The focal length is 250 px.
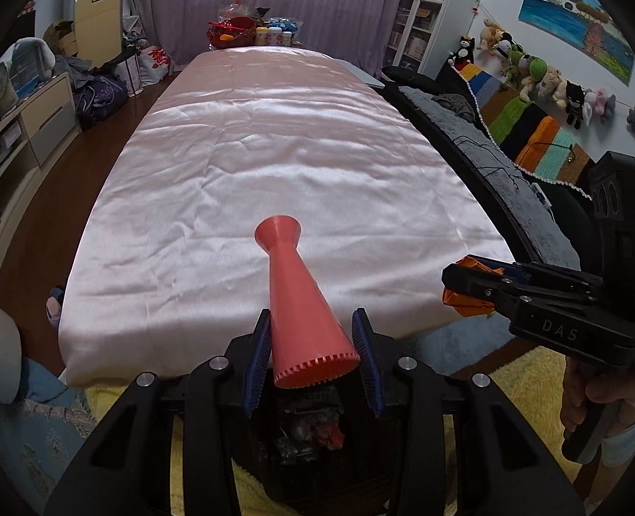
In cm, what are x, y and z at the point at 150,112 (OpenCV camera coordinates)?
(-30.9, -26.7, 33.1)

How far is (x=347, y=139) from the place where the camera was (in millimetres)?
349

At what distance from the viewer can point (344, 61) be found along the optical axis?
1.303 meters

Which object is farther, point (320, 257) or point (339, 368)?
point (320, 257)

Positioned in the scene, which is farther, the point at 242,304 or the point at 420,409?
the point at 242,304

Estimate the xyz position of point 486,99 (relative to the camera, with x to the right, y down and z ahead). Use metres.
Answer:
(1.110, -1.022, 1.119)

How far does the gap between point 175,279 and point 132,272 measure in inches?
1.77

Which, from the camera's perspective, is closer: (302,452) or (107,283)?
(107,283)

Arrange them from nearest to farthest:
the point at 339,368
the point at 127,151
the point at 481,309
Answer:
the point at 339,368 < the point at 481,309 < the point at 127,151

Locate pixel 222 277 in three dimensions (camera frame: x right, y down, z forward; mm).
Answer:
(-76, 16, 191)

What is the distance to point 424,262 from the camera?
236 millimetres

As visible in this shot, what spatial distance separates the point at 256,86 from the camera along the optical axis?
43.2cm

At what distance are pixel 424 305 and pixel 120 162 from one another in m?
0.404

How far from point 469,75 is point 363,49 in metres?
1.111

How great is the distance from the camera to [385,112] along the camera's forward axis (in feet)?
1.494

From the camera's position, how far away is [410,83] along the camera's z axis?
4.531 ft

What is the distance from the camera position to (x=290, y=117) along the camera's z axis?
0.361 m

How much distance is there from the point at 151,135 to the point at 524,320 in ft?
1.496

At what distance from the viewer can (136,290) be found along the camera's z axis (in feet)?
0.543

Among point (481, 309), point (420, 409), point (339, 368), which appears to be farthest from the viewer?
point (481, 309)

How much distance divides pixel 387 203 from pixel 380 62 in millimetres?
2513

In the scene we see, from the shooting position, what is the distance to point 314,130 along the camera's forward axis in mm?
349

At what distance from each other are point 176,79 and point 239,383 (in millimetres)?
711
